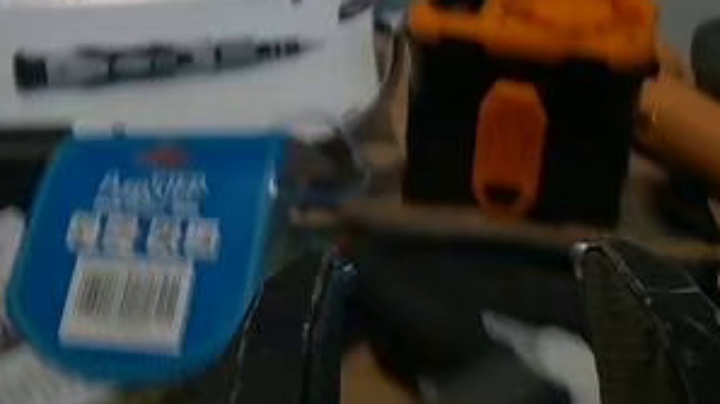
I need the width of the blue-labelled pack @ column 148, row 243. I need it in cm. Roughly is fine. ~7 cm
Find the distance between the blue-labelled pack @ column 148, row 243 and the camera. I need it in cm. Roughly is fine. ~27 cm
